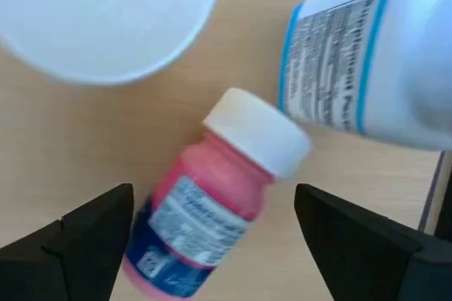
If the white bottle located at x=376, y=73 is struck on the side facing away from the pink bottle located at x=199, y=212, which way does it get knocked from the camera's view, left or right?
left
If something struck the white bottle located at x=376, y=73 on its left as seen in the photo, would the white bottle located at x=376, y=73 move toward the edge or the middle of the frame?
the edge
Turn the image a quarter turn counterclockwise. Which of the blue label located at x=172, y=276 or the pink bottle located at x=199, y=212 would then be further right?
the blue label
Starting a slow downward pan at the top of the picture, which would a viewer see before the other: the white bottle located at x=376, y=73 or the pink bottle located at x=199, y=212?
the white bottle
